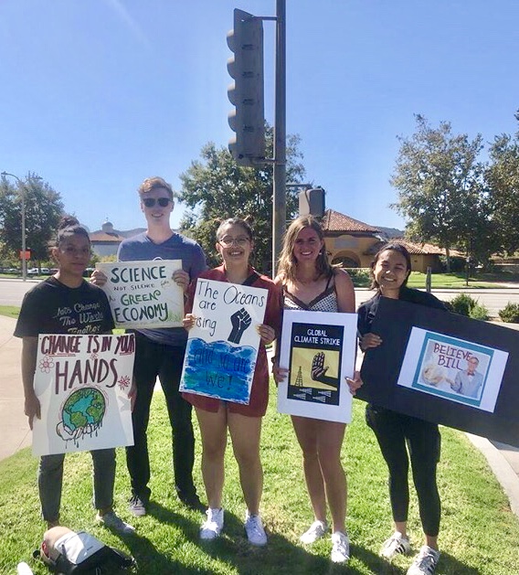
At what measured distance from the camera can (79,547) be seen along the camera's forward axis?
8.73 ft

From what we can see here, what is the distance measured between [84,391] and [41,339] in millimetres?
443

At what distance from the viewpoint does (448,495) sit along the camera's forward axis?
12.4 feet

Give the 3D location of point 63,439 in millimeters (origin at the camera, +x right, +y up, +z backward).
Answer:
(-1214, -940, -2865)

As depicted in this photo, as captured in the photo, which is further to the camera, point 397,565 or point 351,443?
point 351,443

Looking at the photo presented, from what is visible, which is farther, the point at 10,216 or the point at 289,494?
the point at 10,216

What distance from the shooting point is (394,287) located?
2.80 metres

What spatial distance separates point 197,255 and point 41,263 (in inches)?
2733

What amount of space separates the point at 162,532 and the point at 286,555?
2.90 feet

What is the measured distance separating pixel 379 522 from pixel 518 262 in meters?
62.6

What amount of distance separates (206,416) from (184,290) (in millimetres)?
869

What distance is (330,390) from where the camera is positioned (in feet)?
9.20

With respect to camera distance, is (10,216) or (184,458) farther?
(10,216)

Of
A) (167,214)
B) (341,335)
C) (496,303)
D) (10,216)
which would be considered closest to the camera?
(341,335)

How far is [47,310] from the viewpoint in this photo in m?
2.79

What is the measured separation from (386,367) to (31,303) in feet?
7.06

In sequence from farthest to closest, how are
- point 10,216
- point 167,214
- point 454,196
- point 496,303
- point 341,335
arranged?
point 10,216, point 454,196, point 496,303, point 167,214, point 341,335

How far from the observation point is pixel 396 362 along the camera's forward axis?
275 centimetres

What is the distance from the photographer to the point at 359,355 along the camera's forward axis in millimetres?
8844

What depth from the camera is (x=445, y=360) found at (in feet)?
8.88

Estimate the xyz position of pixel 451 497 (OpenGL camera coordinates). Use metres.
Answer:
(1.56, -1.71, -3.76)

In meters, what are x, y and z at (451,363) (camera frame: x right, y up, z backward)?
(1.12, -0.44, -2.70)

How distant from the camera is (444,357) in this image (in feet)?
8.88
